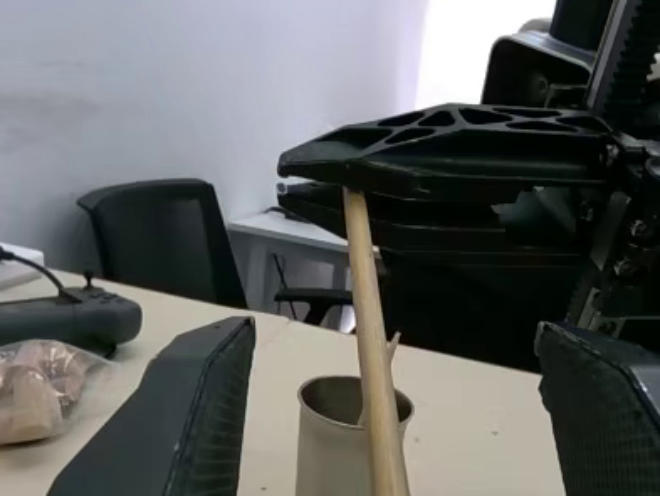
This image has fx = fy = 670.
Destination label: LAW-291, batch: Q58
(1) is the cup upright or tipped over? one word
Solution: Upright
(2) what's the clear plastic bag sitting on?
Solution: The clear plastic bag is on the light-coloured table.
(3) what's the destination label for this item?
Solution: The destination label is LAW-291.
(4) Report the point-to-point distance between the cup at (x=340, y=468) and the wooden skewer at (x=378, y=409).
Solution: 26.6 cm.
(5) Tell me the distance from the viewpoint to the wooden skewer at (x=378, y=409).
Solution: 9.3 cm.
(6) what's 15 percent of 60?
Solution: It's 9
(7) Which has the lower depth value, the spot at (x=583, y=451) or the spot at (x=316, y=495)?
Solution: The spot at (x=583, y=451).
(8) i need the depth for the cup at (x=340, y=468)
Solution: 34.3 cm.
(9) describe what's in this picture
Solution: A black robot gripper holds a wooden stick by a cup on a light table, with a bag of light brown pieces, a dark handheld device and a black chair nearby.
